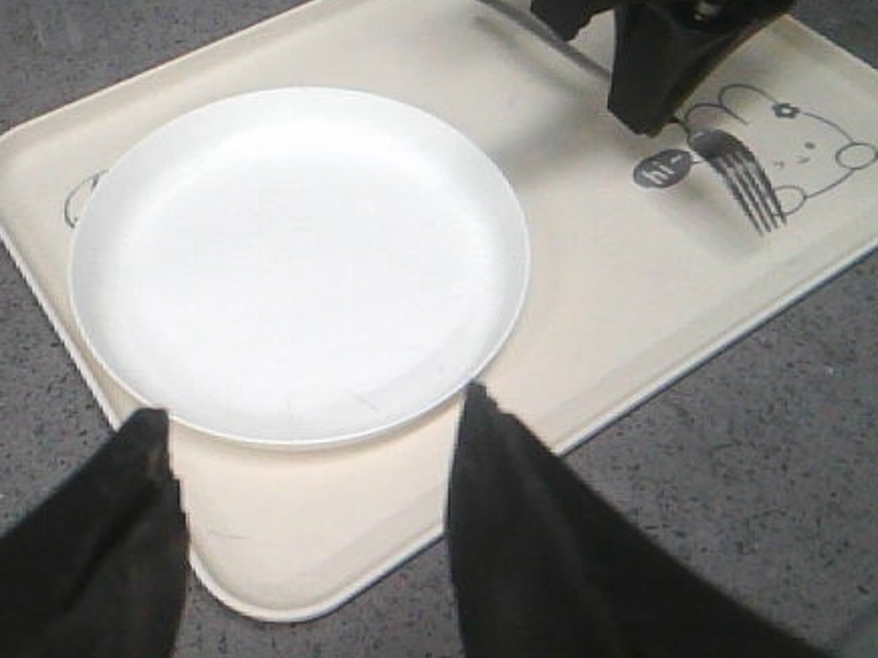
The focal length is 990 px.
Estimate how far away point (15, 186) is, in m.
0.447
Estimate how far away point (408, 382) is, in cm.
36.8
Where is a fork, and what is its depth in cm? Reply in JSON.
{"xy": [733, 160], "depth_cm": 40.4}
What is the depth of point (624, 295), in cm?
39.5
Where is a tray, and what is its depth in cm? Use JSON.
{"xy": [656, 275], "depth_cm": 40.1}
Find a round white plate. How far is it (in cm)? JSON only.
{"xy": [303, 257], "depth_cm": 41.2}
